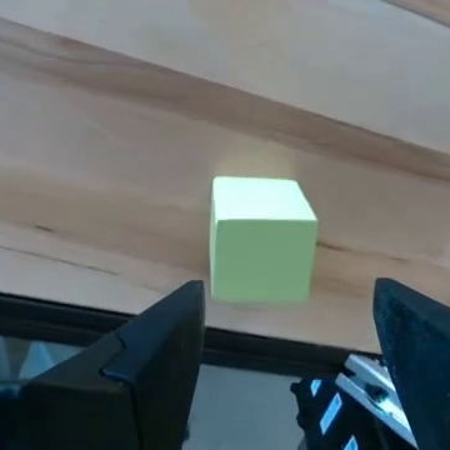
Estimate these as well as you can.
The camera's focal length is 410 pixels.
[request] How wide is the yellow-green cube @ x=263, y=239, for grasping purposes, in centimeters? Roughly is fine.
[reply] 3 centimeters
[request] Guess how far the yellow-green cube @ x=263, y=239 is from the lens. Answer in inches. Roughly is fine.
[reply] 5 inches
